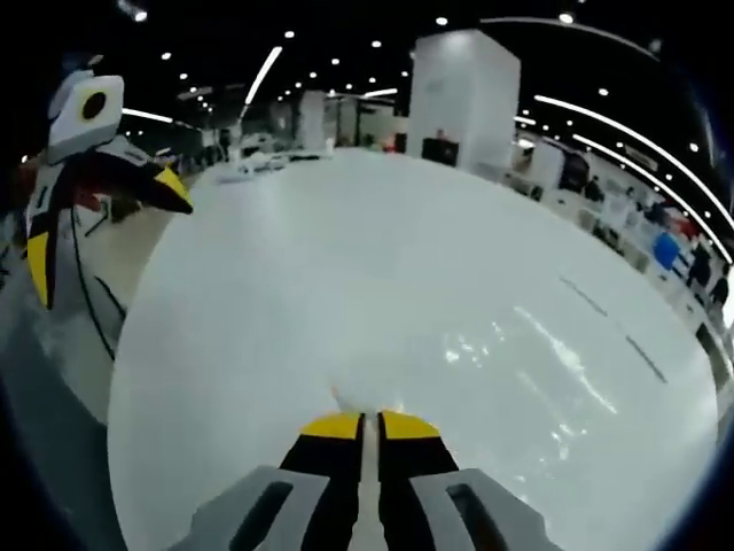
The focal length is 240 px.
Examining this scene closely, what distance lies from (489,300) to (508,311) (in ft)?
0.083

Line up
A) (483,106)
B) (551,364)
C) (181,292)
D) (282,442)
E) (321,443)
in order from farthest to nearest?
(483,106) > (181,292) > (551,364) > (282,442) > (321,443)

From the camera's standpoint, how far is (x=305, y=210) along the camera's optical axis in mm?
392

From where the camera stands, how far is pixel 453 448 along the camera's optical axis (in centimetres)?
11.8

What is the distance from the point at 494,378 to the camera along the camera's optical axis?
15.9 centimetres

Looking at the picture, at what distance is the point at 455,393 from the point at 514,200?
2.480ft

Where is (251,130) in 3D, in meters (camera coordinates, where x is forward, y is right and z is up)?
(3.288, -2.097, 2.864)

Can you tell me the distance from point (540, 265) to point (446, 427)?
32.0 centimetres

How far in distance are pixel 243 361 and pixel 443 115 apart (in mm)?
2405

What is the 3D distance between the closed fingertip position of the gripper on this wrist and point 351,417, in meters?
0.038

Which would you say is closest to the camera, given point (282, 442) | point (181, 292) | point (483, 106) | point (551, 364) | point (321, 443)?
point (321, 443)

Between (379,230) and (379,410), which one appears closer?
(379,410)

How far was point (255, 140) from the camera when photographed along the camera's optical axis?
132.00 inches

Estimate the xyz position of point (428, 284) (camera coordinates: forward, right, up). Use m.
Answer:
(0.252, 0.063, 0.006)

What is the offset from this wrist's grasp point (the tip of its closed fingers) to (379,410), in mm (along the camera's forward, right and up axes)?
(9, -5, -19)

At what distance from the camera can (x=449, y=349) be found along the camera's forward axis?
18.1cm

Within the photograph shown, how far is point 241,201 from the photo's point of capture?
43.5cm

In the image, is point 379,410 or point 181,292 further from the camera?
point 181,292

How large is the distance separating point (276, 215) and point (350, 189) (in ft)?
0.647

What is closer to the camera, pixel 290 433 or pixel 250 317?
pixel 290 433

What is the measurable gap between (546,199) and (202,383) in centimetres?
231.4

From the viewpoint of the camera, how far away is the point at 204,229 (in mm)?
330

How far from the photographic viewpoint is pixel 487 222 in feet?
1.415

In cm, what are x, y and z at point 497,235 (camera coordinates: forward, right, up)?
(38.3, 23.0, 9.6)

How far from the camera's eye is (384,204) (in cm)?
43.6

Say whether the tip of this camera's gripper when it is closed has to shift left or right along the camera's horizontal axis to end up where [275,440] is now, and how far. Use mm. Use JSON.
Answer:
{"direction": "left", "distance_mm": 67}

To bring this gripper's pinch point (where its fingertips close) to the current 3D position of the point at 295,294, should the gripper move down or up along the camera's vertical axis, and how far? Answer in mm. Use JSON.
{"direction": "up", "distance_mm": 51}
